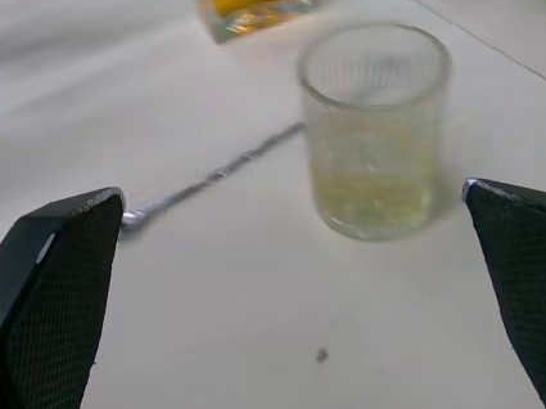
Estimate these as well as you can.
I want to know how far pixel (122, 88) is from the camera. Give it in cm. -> 40.3 centimeters
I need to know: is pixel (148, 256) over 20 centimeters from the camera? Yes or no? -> yes
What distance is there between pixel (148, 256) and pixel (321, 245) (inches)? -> 3.9 inches
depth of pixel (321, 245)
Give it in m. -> 0.287 meters
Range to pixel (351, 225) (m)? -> 0.276 meters
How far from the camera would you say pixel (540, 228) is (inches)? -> 3.2 inches
